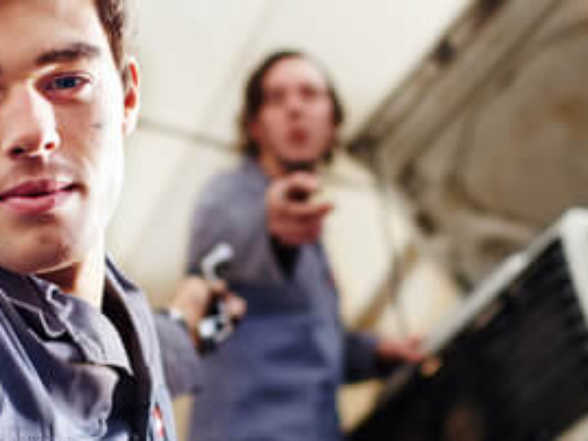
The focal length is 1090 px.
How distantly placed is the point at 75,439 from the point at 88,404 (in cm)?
2

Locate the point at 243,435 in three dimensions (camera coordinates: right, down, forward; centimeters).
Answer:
(-5, 20, 103)

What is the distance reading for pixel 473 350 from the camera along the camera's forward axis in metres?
1.35

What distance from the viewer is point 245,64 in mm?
1069

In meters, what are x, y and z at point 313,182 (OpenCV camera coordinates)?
(0.01, -0.03, 0.91)

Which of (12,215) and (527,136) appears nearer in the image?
(12,215)

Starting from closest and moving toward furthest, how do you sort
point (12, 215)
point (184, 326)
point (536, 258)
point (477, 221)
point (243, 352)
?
1. point (12, 215)
2. point (184, 326)
3. point (243, 352)
4. point (536, 258)
5. point (477, 221)

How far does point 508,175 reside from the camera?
1.54m

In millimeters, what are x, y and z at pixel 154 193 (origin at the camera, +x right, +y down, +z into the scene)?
(-110, -21, 846)

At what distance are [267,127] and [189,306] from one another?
31 cm

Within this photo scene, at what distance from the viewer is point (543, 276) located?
4.26 feet

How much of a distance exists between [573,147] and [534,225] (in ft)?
0.43

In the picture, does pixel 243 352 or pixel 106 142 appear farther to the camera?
pixel 243 352

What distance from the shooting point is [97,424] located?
50cm

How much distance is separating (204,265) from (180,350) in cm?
12

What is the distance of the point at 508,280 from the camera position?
1338 mm

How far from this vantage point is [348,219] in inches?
52.2

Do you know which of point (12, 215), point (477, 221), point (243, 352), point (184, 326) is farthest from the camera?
point (477, 221)

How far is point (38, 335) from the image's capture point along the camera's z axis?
0.48 m

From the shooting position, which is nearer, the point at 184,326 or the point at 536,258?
the point at 184,326

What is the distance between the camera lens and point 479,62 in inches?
56.3

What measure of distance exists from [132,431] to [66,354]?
6 centimetres

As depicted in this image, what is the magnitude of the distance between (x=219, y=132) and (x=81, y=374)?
21.1 inches
